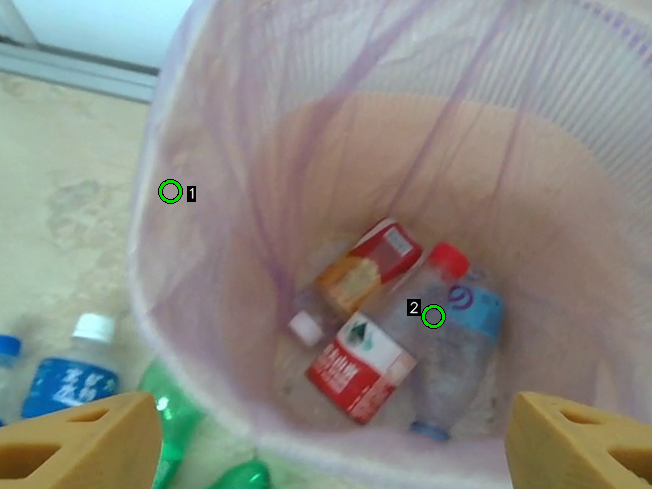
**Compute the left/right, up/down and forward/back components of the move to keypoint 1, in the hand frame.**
6.2 cm to the left, then 0.5 cm up, then 10.4 cm forward

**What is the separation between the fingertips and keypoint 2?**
33.6 cm

